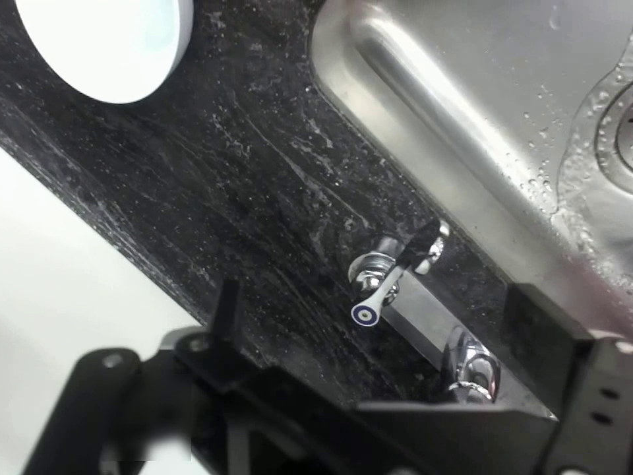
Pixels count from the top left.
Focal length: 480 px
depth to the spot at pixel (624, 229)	44.7 centimeters
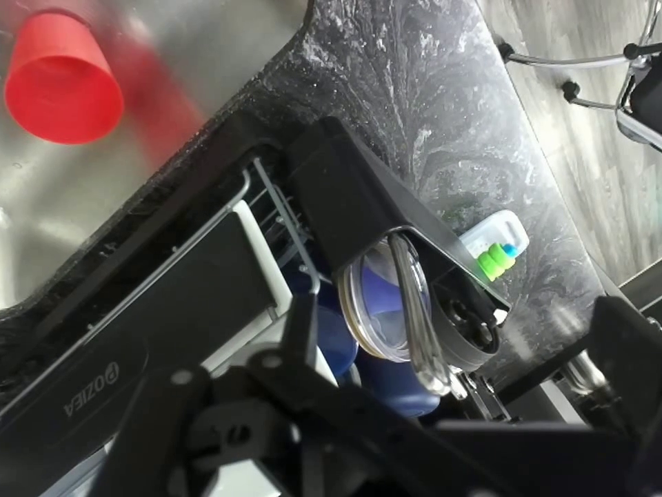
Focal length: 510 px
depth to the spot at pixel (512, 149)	57.0 centimeters
